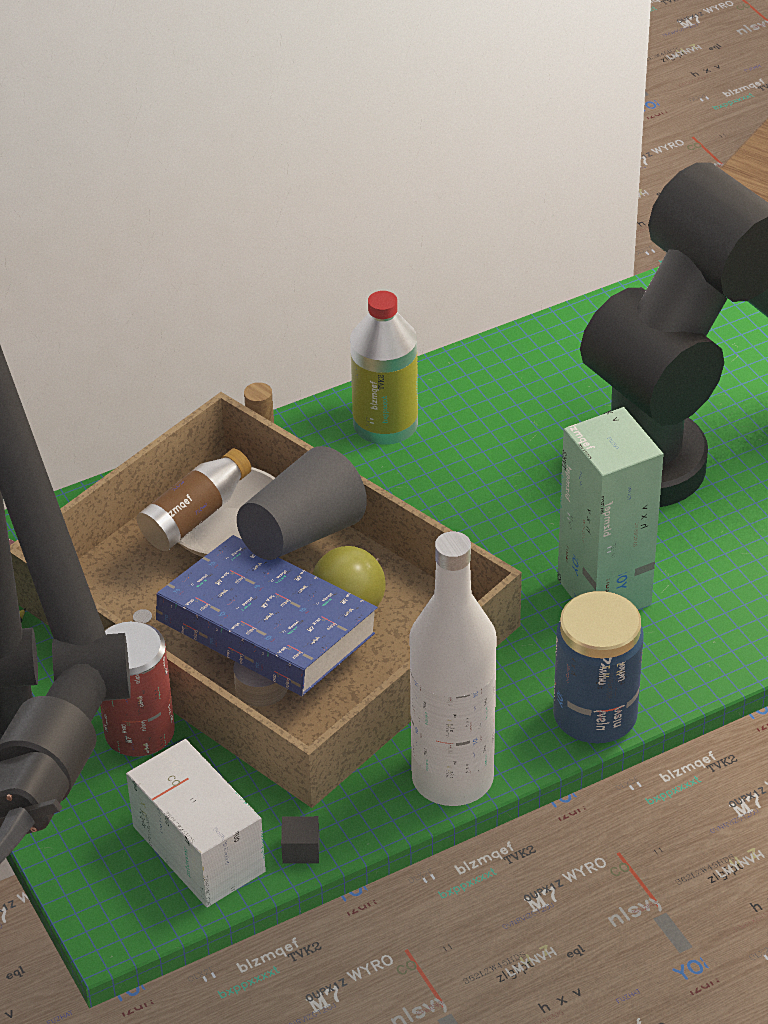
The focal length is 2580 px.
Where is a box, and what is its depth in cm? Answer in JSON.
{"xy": [609, 508], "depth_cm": 240.9}
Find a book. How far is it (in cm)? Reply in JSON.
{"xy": [266, 615], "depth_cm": 243.1}
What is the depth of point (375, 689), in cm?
236.3
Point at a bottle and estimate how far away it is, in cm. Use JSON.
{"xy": [384, 373], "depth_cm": 263.9}
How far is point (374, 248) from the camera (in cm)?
307.9
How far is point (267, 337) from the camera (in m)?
3.085
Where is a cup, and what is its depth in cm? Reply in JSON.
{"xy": [303, 504], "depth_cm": 248.2}
